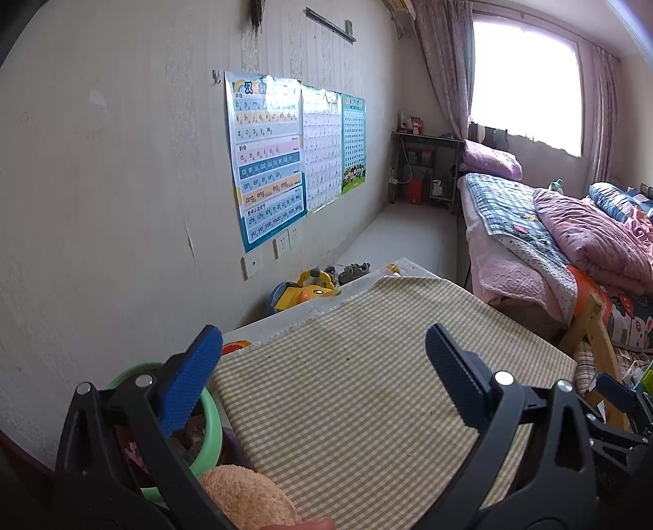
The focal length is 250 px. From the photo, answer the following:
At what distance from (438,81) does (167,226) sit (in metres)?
2.709

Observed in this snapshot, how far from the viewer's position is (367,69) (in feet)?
4.423

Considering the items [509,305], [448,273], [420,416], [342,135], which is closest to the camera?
[420,416]

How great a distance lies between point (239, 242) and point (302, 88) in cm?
66.4

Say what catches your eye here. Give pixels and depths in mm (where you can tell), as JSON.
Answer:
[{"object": "fuzzy orange rug", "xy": [245, 497]}, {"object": "checked green-and-cream cloth", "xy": [367, 387], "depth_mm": 337}, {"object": "green plastic bin", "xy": [204, 432]}]

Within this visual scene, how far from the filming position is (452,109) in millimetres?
1993

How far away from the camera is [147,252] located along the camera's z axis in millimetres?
488

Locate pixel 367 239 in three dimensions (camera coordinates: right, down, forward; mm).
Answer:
(305, -123, 1799)

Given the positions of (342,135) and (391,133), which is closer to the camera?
(342,135)

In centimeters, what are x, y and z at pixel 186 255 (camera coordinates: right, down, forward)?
(-36.9, -0.2, 60.1)

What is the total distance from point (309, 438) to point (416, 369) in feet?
0.652

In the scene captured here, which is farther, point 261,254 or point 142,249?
point 261,254

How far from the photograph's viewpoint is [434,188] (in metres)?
2.322

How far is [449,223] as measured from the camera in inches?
80.14

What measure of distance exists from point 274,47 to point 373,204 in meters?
1.514

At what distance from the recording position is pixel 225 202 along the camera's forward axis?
0.688 meters

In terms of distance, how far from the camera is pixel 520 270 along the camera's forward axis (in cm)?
49.3

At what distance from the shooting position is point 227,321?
79.3 cm
